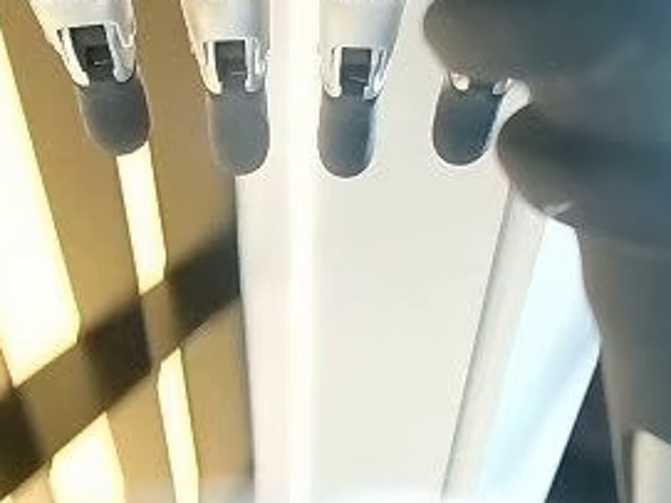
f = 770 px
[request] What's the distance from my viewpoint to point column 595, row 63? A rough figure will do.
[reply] about 6 cm
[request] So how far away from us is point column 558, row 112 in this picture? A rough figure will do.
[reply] about 6 cm
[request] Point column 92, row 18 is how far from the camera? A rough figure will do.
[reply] about 13 cm
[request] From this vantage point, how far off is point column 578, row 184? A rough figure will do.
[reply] about 7 cm
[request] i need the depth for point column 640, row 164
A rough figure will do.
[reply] about 6 cm
